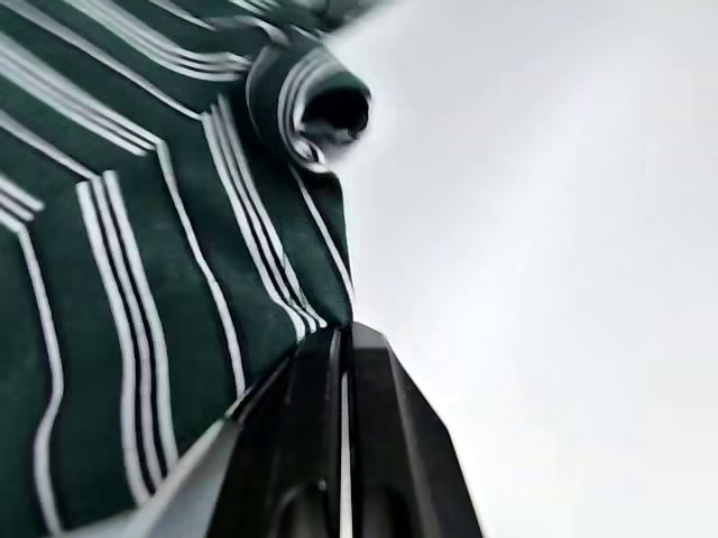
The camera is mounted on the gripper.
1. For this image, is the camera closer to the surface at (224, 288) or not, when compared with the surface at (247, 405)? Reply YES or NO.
NO
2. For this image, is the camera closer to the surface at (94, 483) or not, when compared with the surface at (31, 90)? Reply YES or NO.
YES
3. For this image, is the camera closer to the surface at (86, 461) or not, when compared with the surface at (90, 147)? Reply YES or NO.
YES
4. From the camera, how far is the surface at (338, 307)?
10.3 cm
